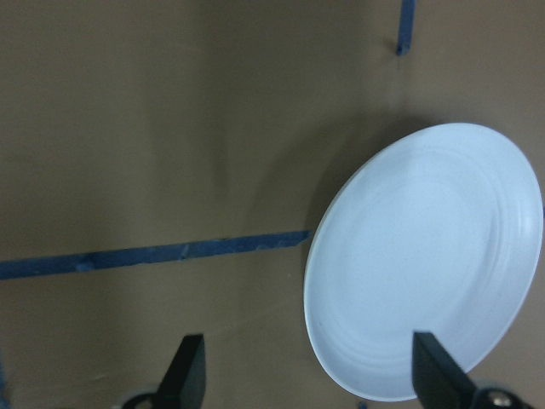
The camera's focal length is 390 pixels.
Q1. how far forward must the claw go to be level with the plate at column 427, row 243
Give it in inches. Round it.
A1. about 5 in

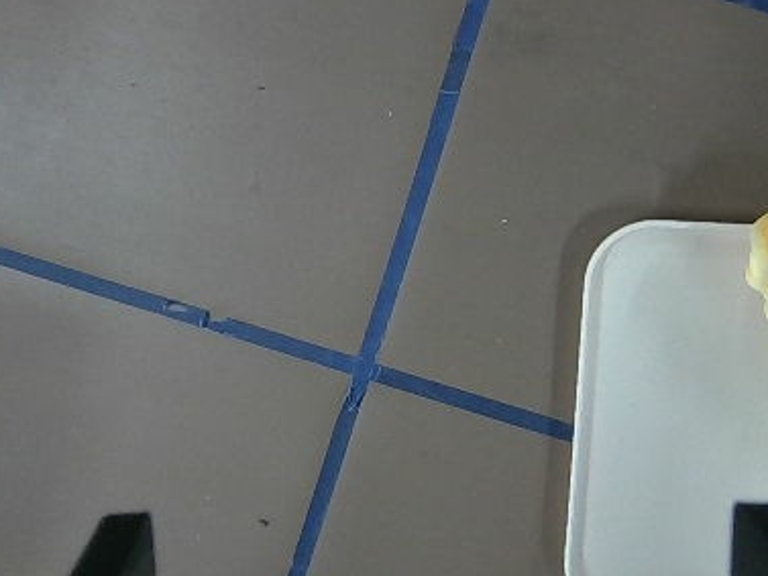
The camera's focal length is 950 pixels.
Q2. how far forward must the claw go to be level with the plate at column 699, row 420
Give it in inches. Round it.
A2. about 13 in

